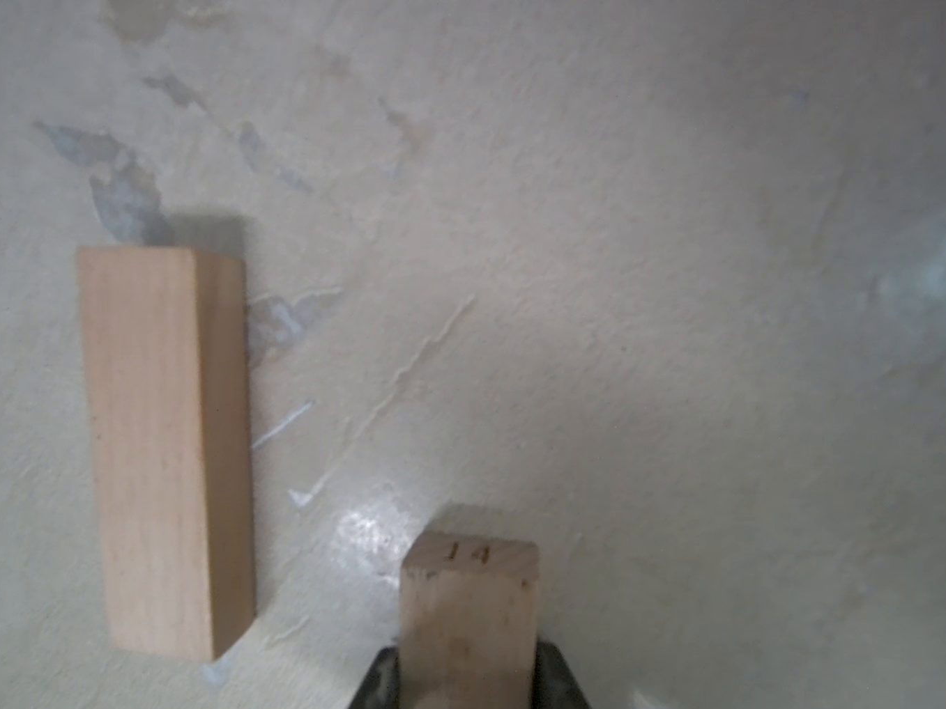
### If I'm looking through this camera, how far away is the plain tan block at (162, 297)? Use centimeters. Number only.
8.6

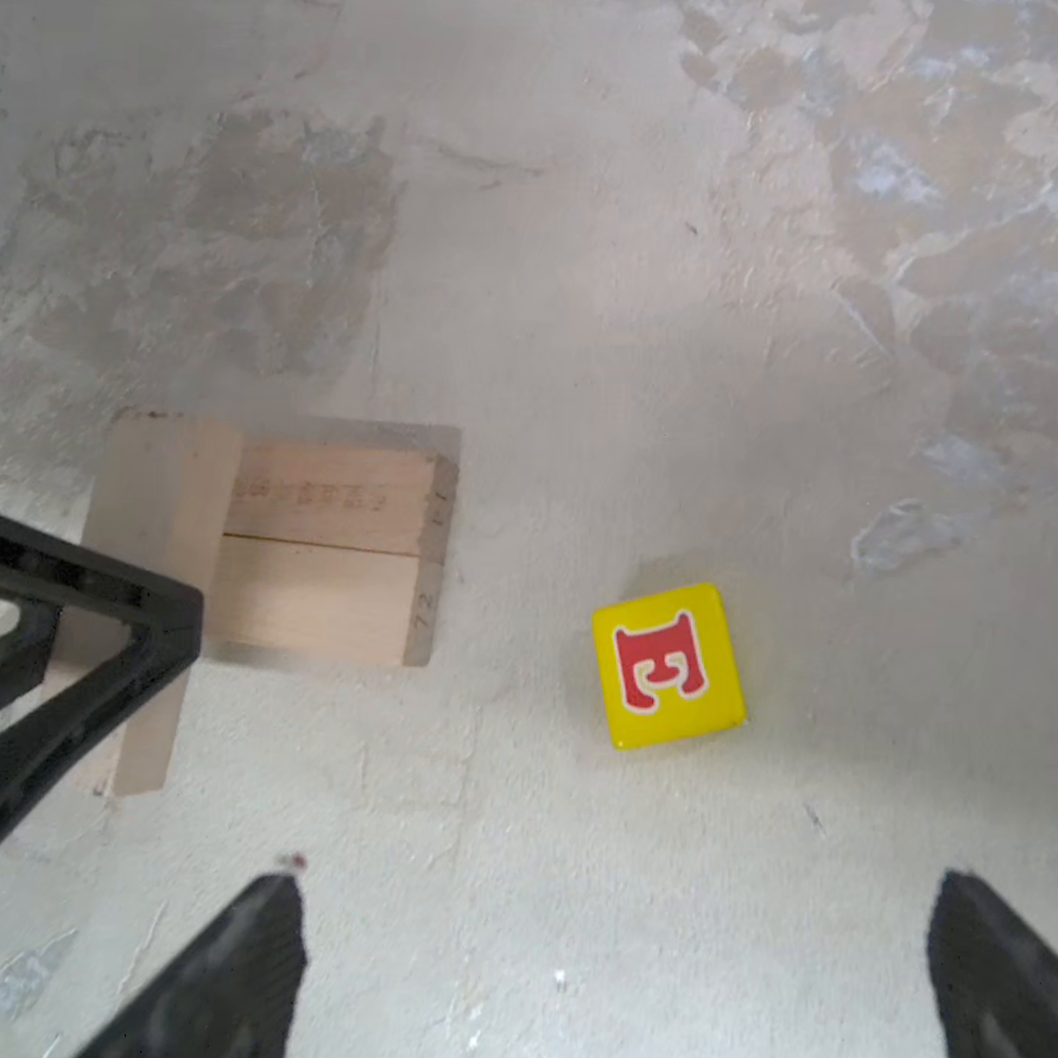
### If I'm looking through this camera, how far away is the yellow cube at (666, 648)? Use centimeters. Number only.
17.3

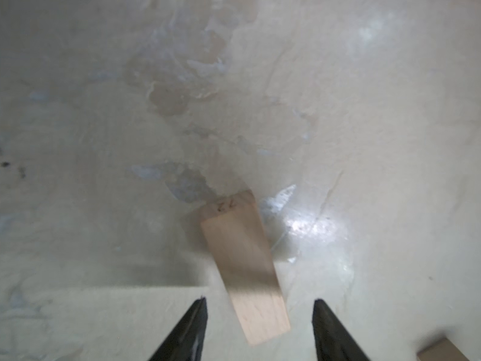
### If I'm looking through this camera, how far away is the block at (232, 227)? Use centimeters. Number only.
8.7

